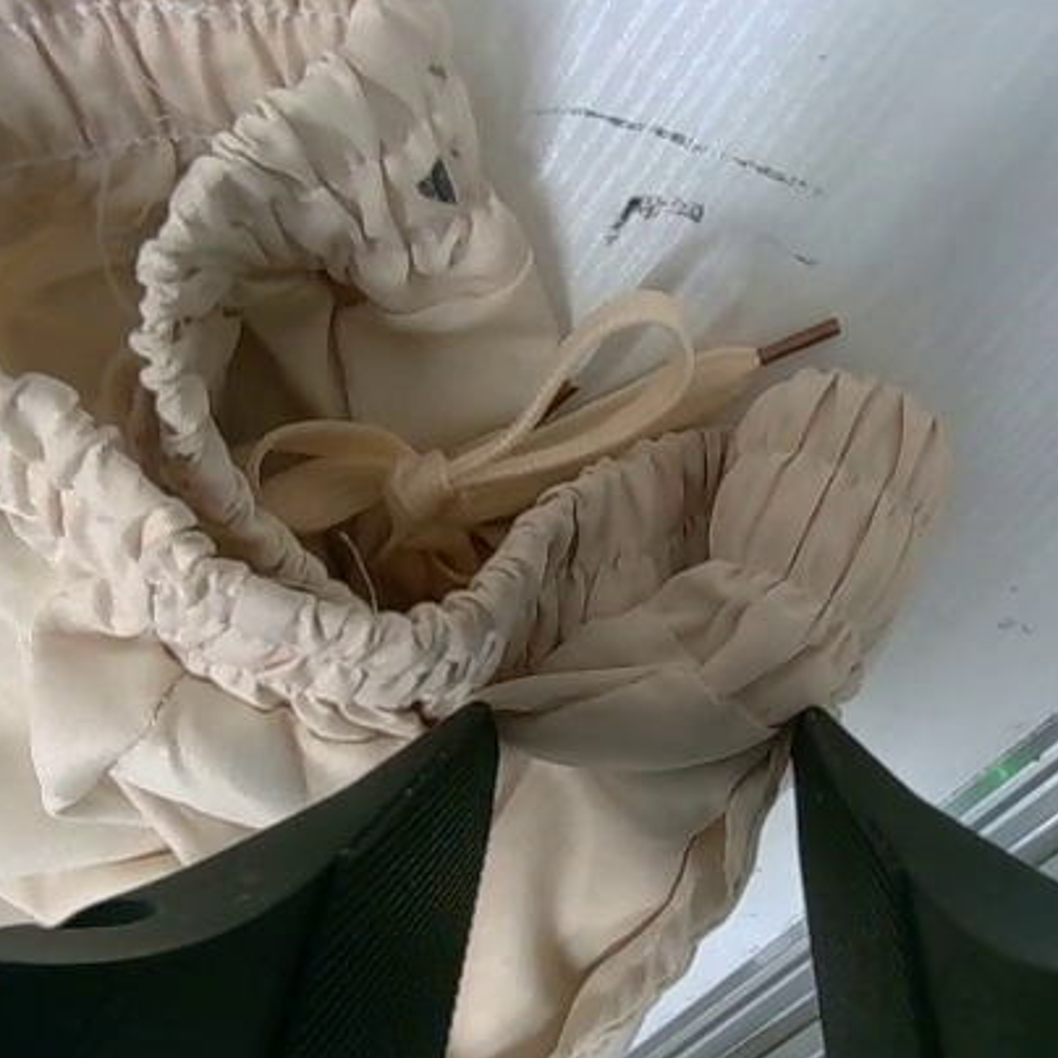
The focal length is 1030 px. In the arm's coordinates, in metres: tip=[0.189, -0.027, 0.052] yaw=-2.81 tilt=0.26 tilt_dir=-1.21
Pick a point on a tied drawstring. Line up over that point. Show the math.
Tied drawstring: at (553, 417)
Where the gripper would land: (640, 729)
Gap right in the picture ≈ -0.015 m
Gap up in the picture ≈ 0.031 m
Picture right, in the arm's axes = (cos(yaw), sin(yaw)) = (cos(-2.81), sin(-2.81)) = (-0.946, -0.326)
Picture up, in the arm's axes = (-sin(yaw), cos(yaw)) = (0.326, -0.946)
Move = gap right × picture right + gap up × picture up = -0.015 × (-0.946, -0.326) + 0.031 × (0.326, -0.946) = (0.024, -0.024) m
New position = tip + move = (0.189, -0.027) + (0.024, -0.024) = (0.213, -0.051) m
Length of the move = √(0.024² + (-0.024)²) = 0.034 m
Lined up before moving (within 0.02 m)? 0.034 ≥ 0.02, so no
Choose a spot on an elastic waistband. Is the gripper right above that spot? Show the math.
Elastic waistband: at (189, 498)
Where the gripper would land: (640, 729)
Gap right in the picture ≈ -0.058 m
Gap up in the picture ≈ 0.036 m
Picture right, in the arm's axes = (cos(yaw), sin(yaw)) = (cos(-2.81), sin(-2.81)) = (-0.946, -0.326)
Picture up, in the arm's axes = (-sin(yaw), cos(yaw)) = (0.326, -0.946)
Move = gap right × picture right + gap up × picture up = -0.058 × (-0.946, -0.326) + 0.036 × (0.326, -0.946) = (0.067, -0.015) m
New position = tip + move = (0.189, -0.027) + (0.067, -0.015) = (0.256, -0.042) m
Length of the move = √(0.067² + (-0.015)²) = 0.069 m
Lined up (within 0.02 m)? 0.069 ≥ 0.02, so no
